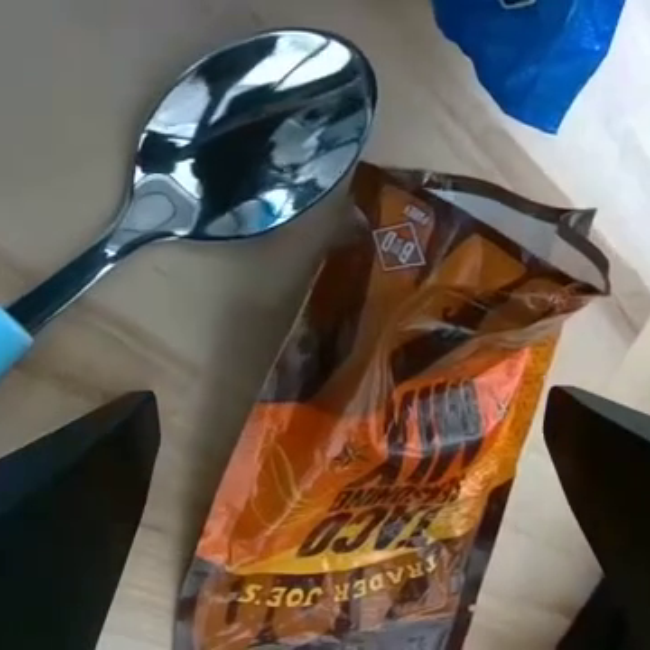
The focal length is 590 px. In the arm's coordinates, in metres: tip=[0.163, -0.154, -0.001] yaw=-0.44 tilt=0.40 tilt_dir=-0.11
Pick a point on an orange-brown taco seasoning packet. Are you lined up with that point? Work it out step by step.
Orange-brown taco seasoning packet: at (407, 434)
Spot straight below the gripper: (365, 422)
Gap right in the picture ≈ 0.004 m
Gap up in the picture ≈ 0.000 m
Picture right, in the arm's axes = (cos(yaw), sin(yaw)) = (cos(-0.44), sin(-0.44)) = (0.905, -0.426)
Picture up, in the arm's axes = (-sin(yaw), cos(yaw)) = (0.426, 0.905)
Move = gap right · picture right + gap up · picture up = 0.004 · (0.905, -0.426) + 0.000 · (0.426, 0.905) = (0.004, -0.002) m
Goal = tip + move = (0.163, -0.154) + (0.004, -0.002) = (0.167, -0.156) m
Distance to move = √(0.004² + (-0.002)²) = 0.004 m
Lined up (within 0.02 m)? 0.004 < 0.02, so yes
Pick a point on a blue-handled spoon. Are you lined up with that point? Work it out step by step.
Blue-handled spoon: at (222, 134)
Spot straight below the gripper: (365, 422)
Gap right in the picture ≈ -0.025 m
Gap up in the picture ≈ 0.050 m
Picture right, in the arm's axes = (cos(yaw), sin(yaw)) = (cos(-0.44), sin(-0.44)) = (0.905, -0.426)
Picture up, in the arm's axes = (-sin(yaw), cos(yaw)) = (0.426, 0.905)
Move = gap right · picture right + gap up · picture up = -0.025 · (0.905, -0.426) + 0.050 · (0.426, 0.905) = (-0.001, 0.056) m
Goal = tip + move = (0.163, -0.154) + (-0.001, 0.056) = (0.162, -0.098) m
Distance to move = √((-0.001)² + 0.056²) = 0.056 m
Lined up (within 0.02 m)? 0.056 ≥ 0.02, so no
